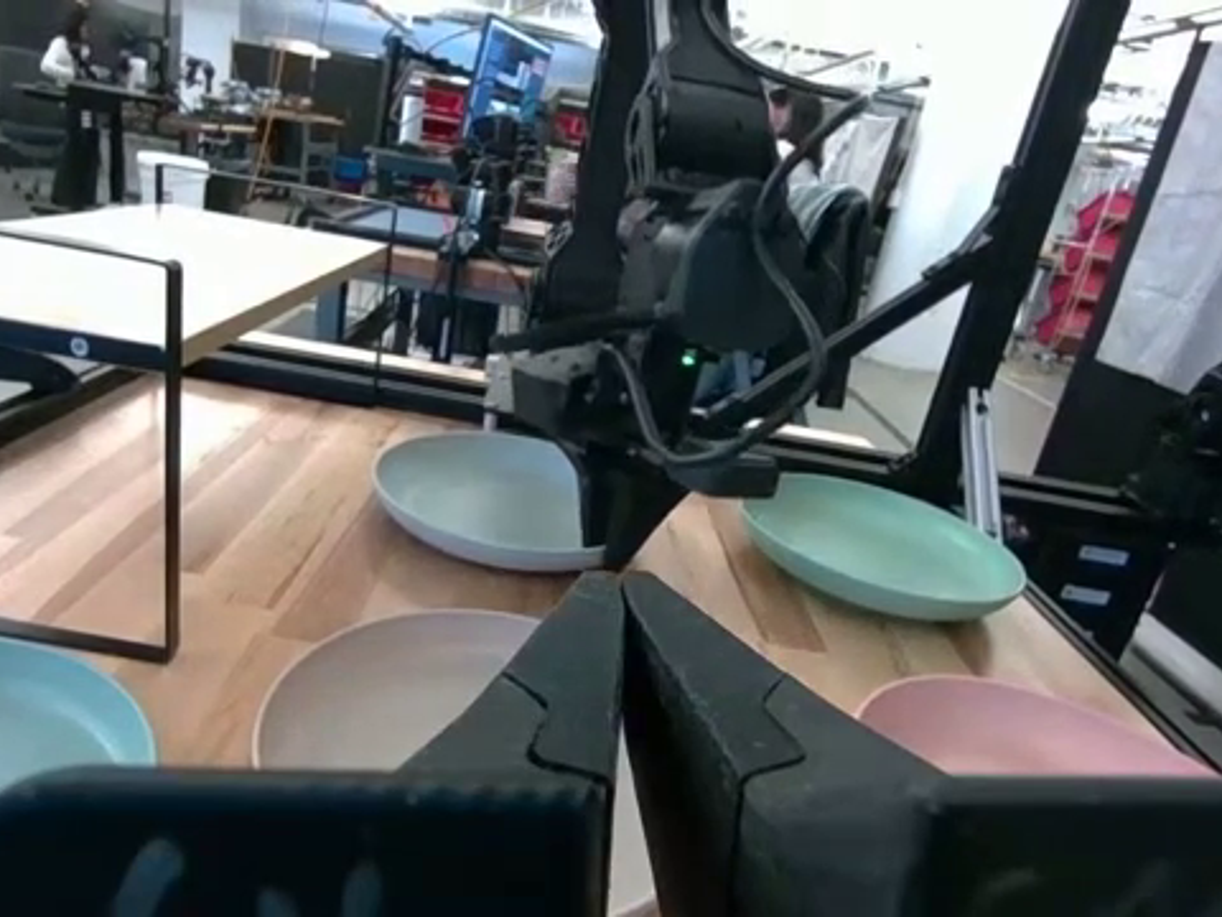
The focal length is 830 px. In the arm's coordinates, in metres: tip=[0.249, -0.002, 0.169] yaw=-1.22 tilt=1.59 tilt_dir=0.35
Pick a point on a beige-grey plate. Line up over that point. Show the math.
Beige-grey plate: at (406, 683)
Going straight down, the gripper lands: below the picture
Gap right in the picture ≈ -0.052 m
Gap up in the picture ≈ 0.242 m
Picture right, in the arm's axes = (cos(yaw), sin(yaw)) = (cos(-1.22), sin(-1.22)) = (0.344, -0.939)
Picture up, in the arm's axes = (-sin(yaw), cos(yaw)) = (0.939, 0.344)
Move = gap right * picture right + gap up * picture up = -0.052 * (0.344, -0.939) + 0.242 * (0.939, 0.344) = (0.209, 0.132) m
New position = tip + move = (0.249, -0.002) + (0.209, 0.132) = (0.458, 0.130) m
Length of the move = sqrt(0.209^2 + 0.132^2) = 0.247 m
Lined up before moving (within 0.02 m)? 0.247 >= 0.02, so no
